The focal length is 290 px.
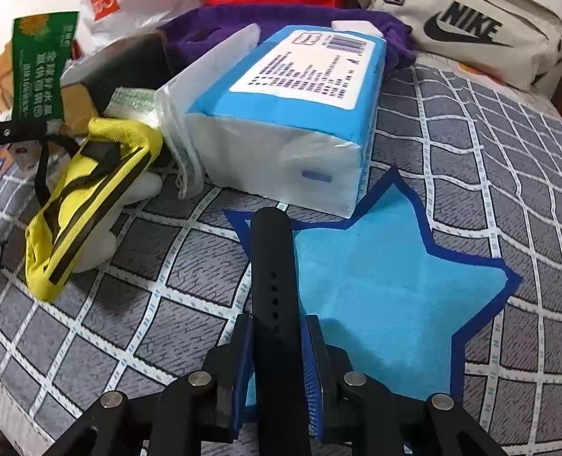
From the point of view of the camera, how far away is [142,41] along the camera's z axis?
22.0cm

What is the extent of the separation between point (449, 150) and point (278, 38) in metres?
0.15

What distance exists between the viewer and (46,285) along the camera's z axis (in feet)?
0.32

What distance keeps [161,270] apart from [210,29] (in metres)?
0.42

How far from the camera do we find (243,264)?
138mm

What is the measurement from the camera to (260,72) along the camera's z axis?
0.479 feet

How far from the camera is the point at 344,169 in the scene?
0.13m

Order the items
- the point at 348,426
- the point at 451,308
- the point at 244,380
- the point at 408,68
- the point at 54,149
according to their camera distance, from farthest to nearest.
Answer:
the point at 408,68 > the point at 54,149 > the point at 451,308 > the point at 244,380 > the point at 348,426

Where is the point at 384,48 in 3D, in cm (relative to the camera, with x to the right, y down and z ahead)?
(7.8, -13.8, 17.9)

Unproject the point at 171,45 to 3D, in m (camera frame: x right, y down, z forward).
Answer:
(-0.117, -0.201, 0.252)

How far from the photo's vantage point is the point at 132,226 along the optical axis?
0.513 feet

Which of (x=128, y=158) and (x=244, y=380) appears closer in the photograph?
(x=244, y=380)

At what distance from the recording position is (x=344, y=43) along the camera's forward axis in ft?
0.56

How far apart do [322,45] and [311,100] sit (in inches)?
3.18

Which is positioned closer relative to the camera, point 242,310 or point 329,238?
point 242,310

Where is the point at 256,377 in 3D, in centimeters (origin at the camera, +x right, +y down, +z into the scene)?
(-0.9, 5.7, 10.0)

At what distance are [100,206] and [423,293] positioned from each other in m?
0.15

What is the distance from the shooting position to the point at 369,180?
169mm

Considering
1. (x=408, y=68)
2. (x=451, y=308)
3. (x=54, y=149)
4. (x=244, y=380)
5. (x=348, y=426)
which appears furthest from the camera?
(x=408, y=68)

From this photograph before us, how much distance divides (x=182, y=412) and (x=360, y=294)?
0.306 ft

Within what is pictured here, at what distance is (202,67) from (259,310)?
0.12m

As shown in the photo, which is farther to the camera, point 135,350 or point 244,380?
point 135,350

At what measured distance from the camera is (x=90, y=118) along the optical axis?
205 millimetres
